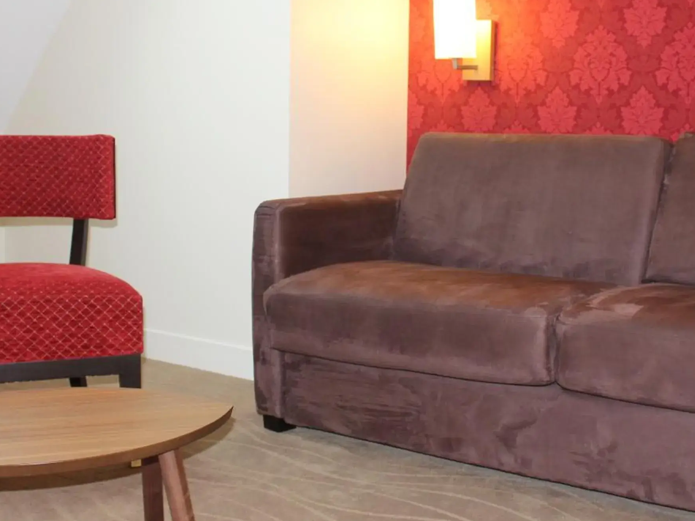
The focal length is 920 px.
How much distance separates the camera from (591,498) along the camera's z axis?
7.01ft

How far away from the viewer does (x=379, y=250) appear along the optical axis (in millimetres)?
2959

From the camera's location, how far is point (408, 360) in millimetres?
2280

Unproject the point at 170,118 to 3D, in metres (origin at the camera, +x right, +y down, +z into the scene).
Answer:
(-0.65, -0.52, 3.42)

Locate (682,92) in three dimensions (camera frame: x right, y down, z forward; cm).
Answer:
(107, -54, 288)

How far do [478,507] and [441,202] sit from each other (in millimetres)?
1099

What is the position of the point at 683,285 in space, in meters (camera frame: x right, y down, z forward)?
(0.89, 0.07, 2.41)

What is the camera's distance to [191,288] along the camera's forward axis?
3.43m

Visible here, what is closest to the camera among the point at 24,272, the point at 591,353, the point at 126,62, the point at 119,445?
the point at 119,445

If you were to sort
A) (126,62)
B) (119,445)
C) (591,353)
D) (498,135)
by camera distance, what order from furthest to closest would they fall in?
(126,62)
(498,135)
(591,353)
(119,445)

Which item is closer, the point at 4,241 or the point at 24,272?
the point at 24,272

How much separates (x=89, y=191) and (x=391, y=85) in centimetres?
127

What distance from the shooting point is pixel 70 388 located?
6.22 ft

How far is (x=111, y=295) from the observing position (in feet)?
7.38

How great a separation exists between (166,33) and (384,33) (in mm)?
802

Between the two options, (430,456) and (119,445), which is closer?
(119,445)

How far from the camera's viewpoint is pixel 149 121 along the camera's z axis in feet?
11.5

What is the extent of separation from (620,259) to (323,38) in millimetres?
1293

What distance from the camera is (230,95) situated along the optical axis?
10.6 ft

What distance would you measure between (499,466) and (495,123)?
149cm

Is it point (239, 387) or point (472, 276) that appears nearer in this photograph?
point (472, 276)

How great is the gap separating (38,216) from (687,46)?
2.06 metres

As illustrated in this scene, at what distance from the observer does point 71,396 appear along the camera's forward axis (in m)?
1.85
